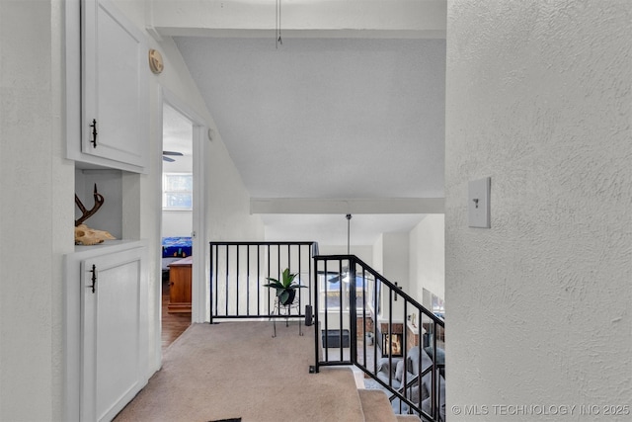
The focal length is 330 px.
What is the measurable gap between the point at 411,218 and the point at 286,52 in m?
4.81

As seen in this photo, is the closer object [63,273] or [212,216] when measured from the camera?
[63,273]

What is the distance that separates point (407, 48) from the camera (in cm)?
299

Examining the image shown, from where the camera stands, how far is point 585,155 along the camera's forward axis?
507mm

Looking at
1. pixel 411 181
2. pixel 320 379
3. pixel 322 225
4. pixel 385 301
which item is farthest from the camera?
pixel 385 301

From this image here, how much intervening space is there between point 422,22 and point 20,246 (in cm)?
269

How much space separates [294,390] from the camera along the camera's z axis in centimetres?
216

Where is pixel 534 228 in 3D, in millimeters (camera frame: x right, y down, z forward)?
(420, 34, 628)

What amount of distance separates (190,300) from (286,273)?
1850mm

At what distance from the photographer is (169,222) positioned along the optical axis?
25.8 feet

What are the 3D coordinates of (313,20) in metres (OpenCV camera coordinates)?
(-0.02, -1.40, 2.40)

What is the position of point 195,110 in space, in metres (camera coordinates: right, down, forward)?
(-1.18, -0.98, 3.20)

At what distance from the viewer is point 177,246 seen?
273 inches

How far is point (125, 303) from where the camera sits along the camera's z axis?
1874 mm

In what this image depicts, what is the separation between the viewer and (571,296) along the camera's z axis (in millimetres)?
535

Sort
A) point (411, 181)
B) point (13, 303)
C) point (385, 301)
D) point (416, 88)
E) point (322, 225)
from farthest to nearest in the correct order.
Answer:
point (385, 301) → point (322, 225) → point (411, 181) → point (416, 88) → point (13, 303)

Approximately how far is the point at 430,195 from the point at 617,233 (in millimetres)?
5210

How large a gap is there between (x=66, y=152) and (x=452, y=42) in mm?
1654

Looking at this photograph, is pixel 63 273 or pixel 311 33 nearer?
pixel 63 273

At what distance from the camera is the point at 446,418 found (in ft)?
3.39

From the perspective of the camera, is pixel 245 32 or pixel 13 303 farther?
pixel 245 32

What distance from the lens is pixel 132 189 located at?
211 centimetres

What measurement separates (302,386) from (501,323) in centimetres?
181
